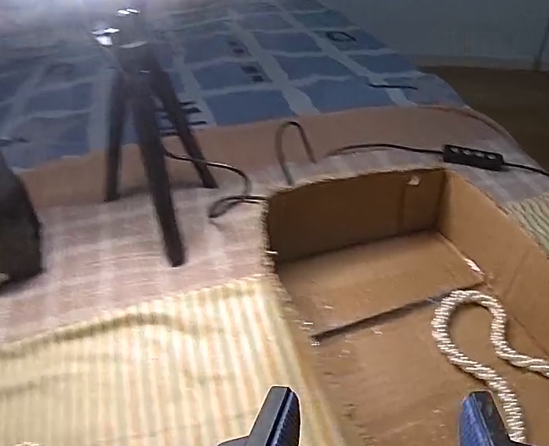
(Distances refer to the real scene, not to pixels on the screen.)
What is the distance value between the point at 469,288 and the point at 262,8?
111.7 centimetres

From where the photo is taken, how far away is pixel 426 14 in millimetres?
1721

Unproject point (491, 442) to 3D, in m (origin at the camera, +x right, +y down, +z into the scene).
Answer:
(0.043, 0.044, 0.083)

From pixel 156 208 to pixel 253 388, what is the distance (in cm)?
17.5

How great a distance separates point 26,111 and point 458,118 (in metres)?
0.666

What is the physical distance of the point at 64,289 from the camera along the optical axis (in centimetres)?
37.0

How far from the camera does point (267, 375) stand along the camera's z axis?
0.298m

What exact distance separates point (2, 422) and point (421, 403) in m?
0.278

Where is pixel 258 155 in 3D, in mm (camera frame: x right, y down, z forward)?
(-19, -74, 529)

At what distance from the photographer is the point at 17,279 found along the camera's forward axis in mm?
378

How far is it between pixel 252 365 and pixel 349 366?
0.207 ft

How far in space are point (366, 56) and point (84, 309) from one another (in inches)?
29.18

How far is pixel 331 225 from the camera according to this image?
374mm

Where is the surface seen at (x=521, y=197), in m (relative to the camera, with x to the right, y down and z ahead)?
(0.255, -0.031, 0.459)

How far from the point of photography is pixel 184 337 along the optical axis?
325 mm

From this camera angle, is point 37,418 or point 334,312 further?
point 334,312

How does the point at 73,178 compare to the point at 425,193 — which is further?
the point at 73,178

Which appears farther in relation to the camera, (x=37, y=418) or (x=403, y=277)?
(x=403, y=277)

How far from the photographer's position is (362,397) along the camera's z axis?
0.911 ft

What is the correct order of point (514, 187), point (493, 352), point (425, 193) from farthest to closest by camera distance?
point (514, 187), point (425, 193), point (493, 352)

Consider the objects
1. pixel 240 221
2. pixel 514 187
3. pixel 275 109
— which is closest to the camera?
pixel 240 221

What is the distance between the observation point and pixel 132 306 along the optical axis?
0.353 m

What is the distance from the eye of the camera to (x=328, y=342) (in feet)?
1.026
